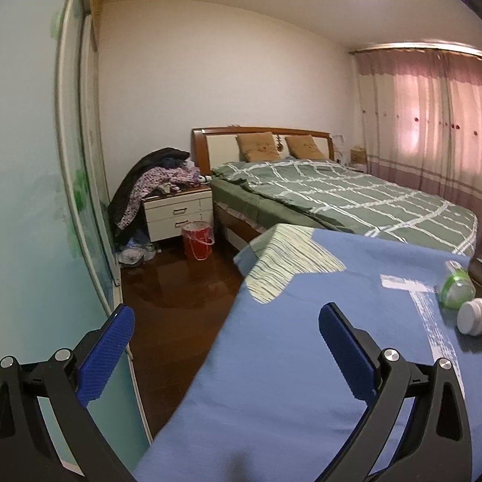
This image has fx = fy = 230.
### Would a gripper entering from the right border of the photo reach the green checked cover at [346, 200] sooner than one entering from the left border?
yes

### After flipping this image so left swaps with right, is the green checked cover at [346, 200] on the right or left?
left

